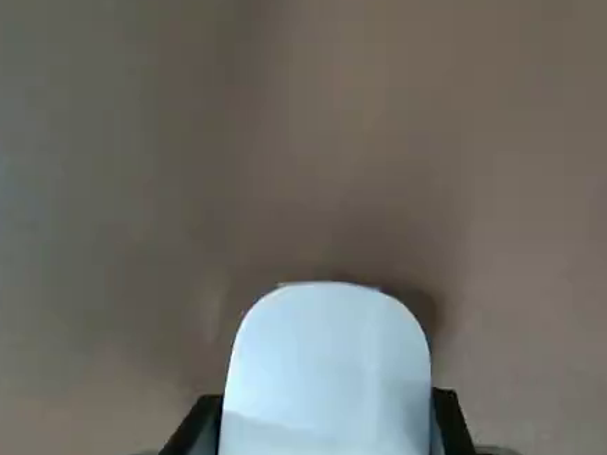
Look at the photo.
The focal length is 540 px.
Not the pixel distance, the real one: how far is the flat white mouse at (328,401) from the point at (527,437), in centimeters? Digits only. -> 6.8
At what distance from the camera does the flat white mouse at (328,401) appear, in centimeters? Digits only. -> 14.2
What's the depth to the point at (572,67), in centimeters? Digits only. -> 15.5
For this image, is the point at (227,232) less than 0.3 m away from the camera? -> yes
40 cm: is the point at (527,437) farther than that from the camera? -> no
